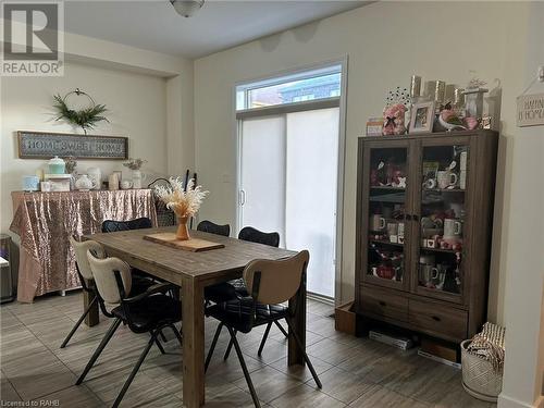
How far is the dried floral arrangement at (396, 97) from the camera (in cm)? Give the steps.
Endpoints: (385, 97), (410, 97)
Actual size ≈ 20.7 cm
Size in pixels = 410 - 385 = 25 px
Focal length ≈ 400 px
Distance = focal length × actual size / size in pixels = 400 × 20.7 / 25 = 331.2 cm
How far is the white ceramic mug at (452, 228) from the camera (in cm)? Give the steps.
Endpoints: (443, 227), (461, 227)
Actual size ≈ 12.8 cm
Size in pixels = 461 - 443 = 18 px
Distance = focal length × actual size / size in pixels = 400 × 12.8 / 18 = 284.4 cm
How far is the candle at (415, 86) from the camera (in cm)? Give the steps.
Endpoints: (417, 75), (414, 98)
Actual size ≈ 17.3 cm
Size in pixels = √((417 - 414)² + (98 - 75)²) = 23 px
Distance = focal length × actual size / size in pixels = 400 × 17.3 / 23 = 300.9 cm
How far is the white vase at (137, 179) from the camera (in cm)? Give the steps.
Endpoints: (137, 170), (137, 188)
Actual size ≈ 23.4 cm
Size in pixels = 188 - 170 = 18 px
Distance = focal length × actual size / size in pixels = 400 × 23.4 / 18 = 520.0 cm
